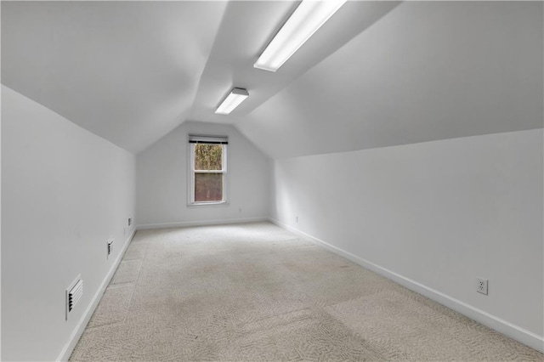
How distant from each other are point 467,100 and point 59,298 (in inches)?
120

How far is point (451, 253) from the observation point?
225 centimetres

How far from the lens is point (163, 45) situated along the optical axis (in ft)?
5.08

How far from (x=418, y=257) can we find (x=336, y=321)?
1.17m

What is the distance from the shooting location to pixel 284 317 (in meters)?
2.09

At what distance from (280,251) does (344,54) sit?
283cm

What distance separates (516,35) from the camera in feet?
4.37

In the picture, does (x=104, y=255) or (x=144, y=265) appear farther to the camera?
(x=144, y=265)

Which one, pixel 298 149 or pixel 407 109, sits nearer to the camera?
pixel 407 109

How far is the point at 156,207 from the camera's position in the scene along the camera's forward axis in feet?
17.4

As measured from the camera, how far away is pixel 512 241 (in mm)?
1851

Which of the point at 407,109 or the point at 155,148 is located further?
the point at 155,148

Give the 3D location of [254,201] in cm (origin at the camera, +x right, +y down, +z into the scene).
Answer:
(-43, 51, 612)

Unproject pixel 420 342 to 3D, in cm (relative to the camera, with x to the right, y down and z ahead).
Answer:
(106, 116, 177)

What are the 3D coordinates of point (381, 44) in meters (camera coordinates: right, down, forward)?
(0.80, -1.00, 1.82)

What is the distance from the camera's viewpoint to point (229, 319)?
2066 mm

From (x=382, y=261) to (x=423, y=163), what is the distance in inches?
49.7

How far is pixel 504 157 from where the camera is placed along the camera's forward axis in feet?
6.20

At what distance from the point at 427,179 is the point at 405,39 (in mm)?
1376

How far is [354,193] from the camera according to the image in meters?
3.43

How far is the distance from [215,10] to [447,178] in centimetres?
233

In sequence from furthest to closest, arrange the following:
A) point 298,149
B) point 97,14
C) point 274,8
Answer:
point 298,149
point 274,8
point 97,14

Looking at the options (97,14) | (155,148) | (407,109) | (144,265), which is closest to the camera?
(97,14)
